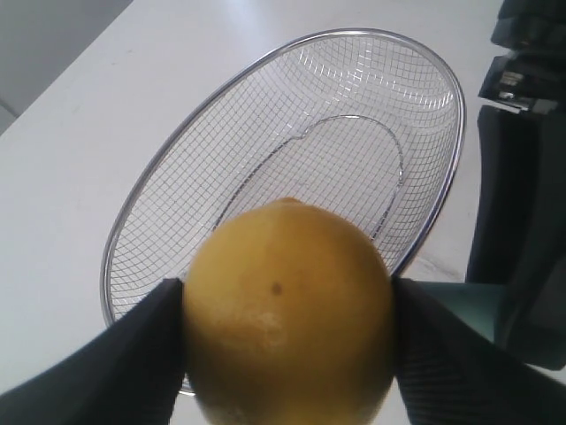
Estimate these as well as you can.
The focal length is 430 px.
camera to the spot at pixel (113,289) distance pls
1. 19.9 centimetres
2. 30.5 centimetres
2
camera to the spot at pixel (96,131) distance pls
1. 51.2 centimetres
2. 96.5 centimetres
1
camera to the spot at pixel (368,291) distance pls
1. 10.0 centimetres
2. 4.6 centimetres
1
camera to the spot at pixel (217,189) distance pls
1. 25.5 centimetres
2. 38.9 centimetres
2
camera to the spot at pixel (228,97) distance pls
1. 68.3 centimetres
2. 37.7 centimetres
2
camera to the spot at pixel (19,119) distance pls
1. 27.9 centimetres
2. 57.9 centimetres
2
